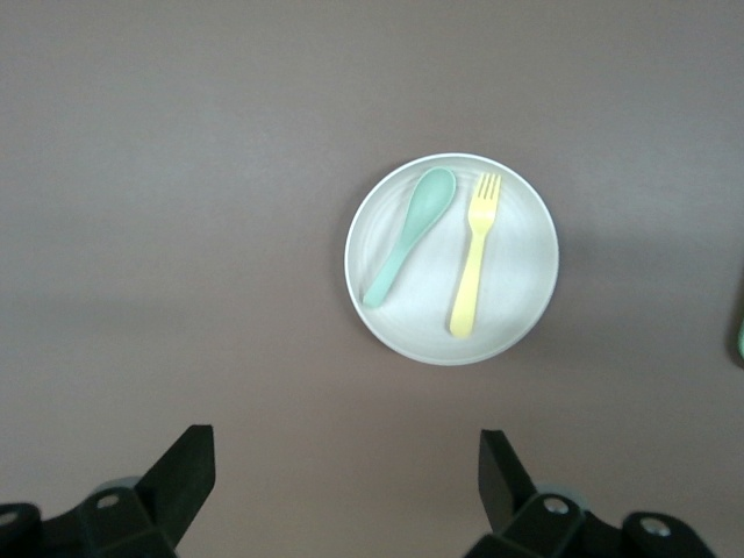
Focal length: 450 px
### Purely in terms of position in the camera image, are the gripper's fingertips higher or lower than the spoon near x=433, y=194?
The gripper's fingertips are lower in the camera image.

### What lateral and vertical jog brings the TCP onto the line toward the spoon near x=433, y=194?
63mm right and 122mm up, then it's aligned.

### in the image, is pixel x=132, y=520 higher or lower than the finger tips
In the image, pixel x=132, y=520 appears lower than the finger tips.

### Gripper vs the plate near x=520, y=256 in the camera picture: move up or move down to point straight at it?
Nudge it up.

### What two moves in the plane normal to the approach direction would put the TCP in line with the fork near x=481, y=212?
You'd go 111mm right and 107mm up.

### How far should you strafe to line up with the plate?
Close to 151mm right.

